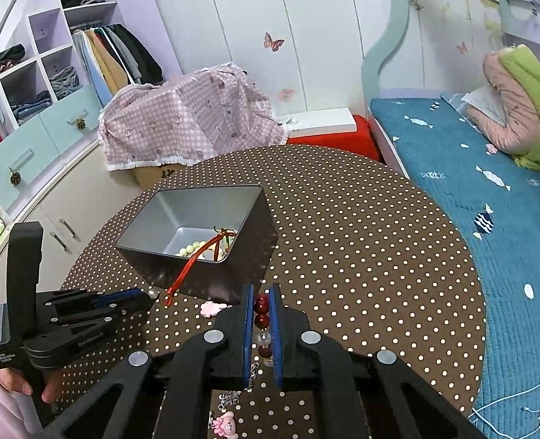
Operator: Compute the norm of the vector from the spot at <174, 76> to the spot at <292, 175>.
1: 389.4 cm
2: 142.4 cm
3: 235.5 cm
4: 643.7 cm
Robot: 2
Operator: Find the distance between the spot at <174, 76> and the camera.
1: 64.3 cm
2: 128.8 cm
Robot: 2
Operator: So how far away from us is the spot at <183, 143> in this picture?
1: 87.1 cm
2: 40.4 cm
Robot: 1
